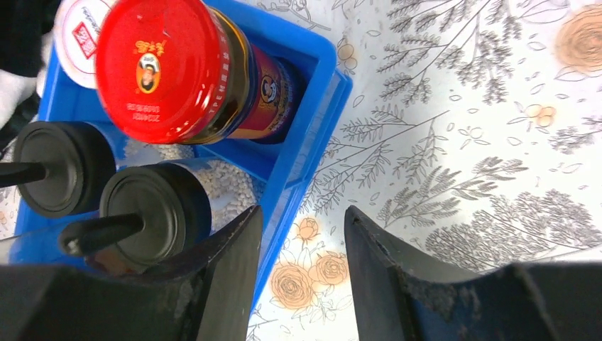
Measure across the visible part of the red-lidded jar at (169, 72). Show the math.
True size ≈ 10.9 cm
Edge pixels: (96, 72), (297, 72)
Apparent size = 297 - 96 = 201 px
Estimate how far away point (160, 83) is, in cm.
12.3
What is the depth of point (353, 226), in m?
0.123
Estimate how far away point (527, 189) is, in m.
0.210
